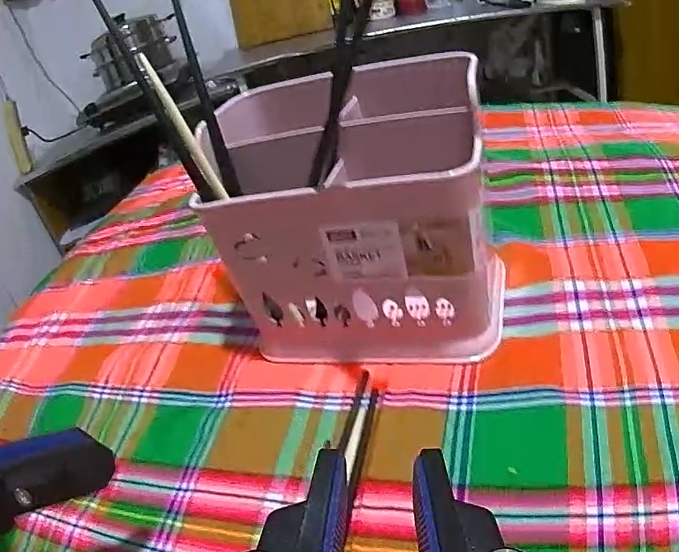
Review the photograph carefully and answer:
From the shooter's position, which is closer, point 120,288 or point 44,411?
point 44,411

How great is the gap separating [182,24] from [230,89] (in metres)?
1.071

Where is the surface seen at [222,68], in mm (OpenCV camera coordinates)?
(-336, -596, 1338)

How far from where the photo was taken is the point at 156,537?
8.75 inches

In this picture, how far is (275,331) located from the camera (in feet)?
0.979

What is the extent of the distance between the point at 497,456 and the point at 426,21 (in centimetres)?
127.1

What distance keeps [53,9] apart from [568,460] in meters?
1.999

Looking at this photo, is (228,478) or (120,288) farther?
(120,288)

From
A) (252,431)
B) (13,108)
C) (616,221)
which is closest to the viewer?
(252,431)

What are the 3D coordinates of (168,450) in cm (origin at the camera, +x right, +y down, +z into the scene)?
(-10.0, 9.7, 26.8)

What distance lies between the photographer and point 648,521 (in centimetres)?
16.0

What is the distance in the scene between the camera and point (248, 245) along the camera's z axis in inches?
10.24

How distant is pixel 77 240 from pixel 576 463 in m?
1.602

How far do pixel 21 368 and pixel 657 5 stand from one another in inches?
69.60

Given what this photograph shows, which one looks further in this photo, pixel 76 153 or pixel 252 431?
pixel 76 153

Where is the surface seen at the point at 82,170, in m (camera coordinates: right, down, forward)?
(-0.839, -0.363, 1.487)

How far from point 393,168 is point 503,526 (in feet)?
0.587

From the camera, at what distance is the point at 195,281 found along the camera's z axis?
39.4 cm

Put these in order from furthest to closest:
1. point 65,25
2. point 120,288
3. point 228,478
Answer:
point 65,25 → point 120,288 → point 228,478

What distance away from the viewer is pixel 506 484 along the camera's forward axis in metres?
0.197

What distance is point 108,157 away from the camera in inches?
58.27

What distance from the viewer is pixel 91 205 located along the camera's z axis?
1.518 m

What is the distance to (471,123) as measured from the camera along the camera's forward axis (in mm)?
229
